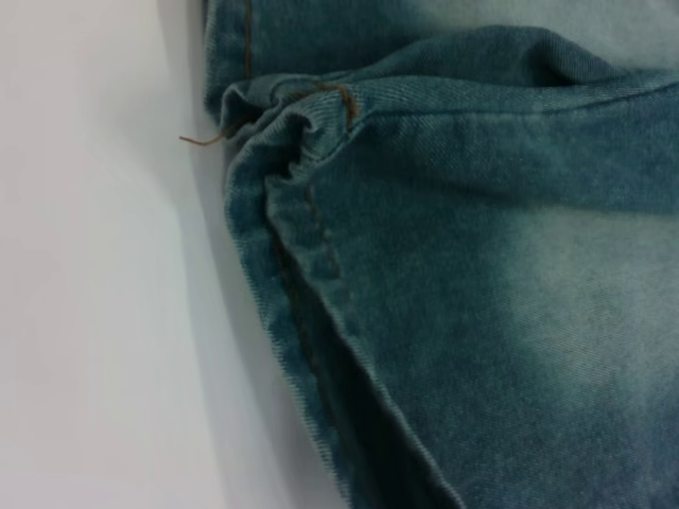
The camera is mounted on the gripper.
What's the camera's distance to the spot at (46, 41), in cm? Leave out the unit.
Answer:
16.6
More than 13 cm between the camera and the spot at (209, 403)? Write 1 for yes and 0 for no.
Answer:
1
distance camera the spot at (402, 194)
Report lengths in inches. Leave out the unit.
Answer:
8.2
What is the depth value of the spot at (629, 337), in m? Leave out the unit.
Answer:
0.262
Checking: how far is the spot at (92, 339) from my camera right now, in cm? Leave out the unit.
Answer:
16.1
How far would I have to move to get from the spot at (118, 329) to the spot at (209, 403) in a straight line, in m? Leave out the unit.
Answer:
0.031
